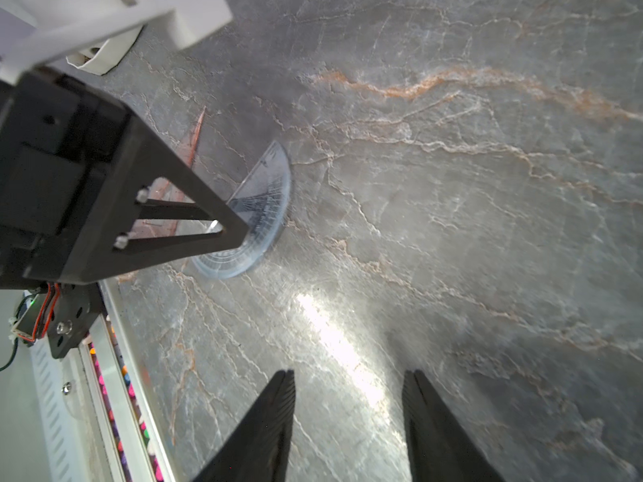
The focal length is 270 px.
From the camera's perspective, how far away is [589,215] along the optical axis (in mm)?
104

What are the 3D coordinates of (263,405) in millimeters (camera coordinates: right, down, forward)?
(-17, 45, 83)

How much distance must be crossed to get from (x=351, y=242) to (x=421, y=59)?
109mm

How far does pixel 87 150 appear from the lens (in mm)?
108

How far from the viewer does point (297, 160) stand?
0.185 meters

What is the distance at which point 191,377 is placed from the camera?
0.199m

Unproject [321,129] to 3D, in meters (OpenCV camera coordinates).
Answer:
(0.001, -0.070, 0.179)

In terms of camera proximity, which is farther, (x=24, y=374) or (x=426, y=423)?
(x=24, y=374)

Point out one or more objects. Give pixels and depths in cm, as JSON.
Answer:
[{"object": "protractor", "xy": [258, 208], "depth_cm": 19.5}, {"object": "triangle", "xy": [188, 150], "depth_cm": 24.7}]

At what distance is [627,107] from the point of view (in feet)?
0.336

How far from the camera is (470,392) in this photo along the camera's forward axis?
0.116 m

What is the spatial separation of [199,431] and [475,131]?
0.238 metres

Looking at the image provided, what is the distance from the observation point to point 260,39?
22.7cm

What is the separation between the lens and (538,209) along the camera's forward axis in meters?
0.113

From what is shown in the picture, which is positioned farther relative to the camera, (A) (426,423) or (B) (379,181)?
(B) (379,181)

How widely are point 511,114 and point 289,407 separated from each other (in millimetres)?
157

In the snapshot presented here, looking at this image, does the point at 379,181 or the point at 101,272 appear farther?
the point at 379,181

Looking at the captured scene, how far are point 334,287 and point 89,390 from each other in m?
0.250
